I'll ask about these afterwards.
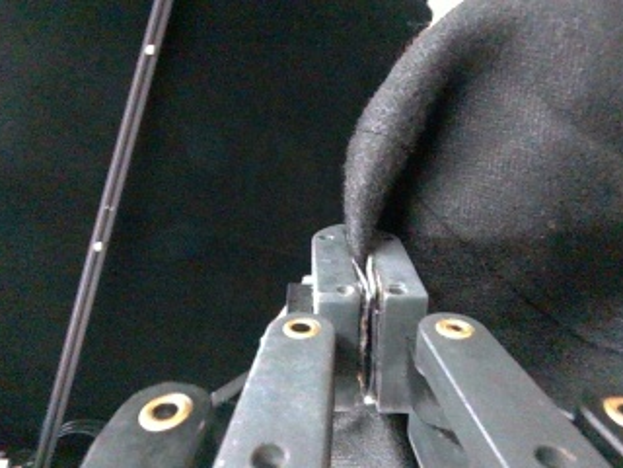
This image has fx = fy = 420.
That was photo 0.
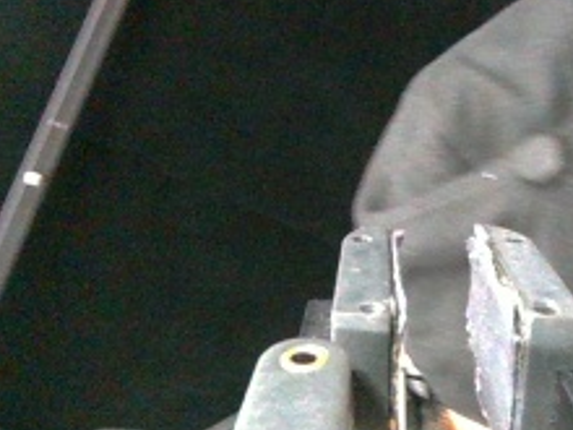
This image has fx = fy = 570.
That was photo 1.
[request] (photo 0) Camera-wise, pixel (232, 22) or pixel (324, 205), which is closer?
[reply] pixel (232, 22)
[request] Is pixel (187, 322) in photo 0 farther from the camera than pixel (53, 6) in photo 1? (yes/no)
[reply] Yes.
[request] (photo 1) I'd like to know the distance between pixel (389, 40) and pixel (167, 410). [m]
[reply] 0.96
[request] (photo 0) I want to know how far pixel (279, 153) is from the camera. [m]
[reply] 1.27
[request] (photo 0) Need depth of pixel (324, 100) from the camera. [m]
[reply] 1.28
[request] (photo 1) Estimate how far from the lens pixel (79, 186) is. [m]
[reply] 1.14
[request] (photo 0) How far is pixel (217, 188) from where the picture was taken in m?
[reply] 1.23
